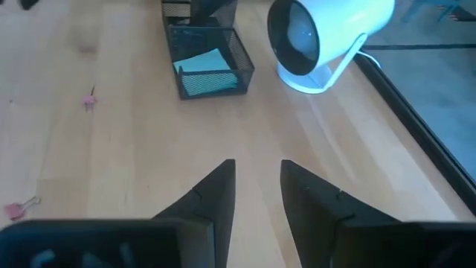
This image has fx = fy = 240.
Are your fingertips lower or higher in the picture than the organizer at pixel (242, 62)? lower
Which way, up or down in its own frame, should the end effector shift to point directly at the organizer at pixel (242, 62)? up
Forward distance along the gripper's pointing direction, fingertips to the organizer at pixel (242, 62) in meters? 0.284 metres
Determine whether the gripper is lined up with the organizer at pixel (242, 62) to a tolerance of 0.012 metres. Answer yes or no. no
